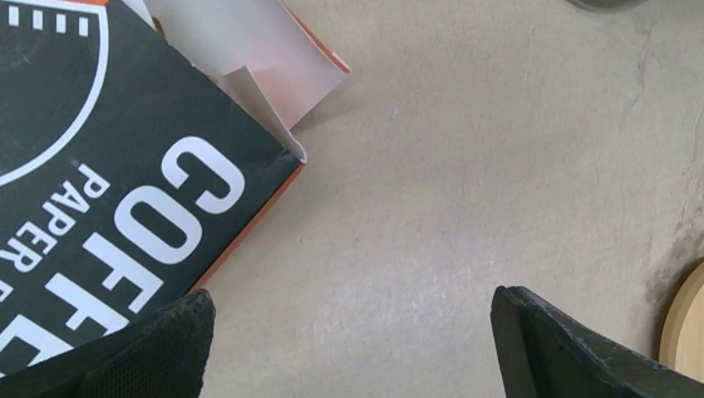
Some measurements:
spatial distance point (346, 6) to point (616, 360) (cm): 20
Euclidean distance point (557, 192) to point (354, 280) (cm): 12
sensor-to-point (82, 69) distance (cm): 17
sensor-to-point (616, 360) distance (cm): 9
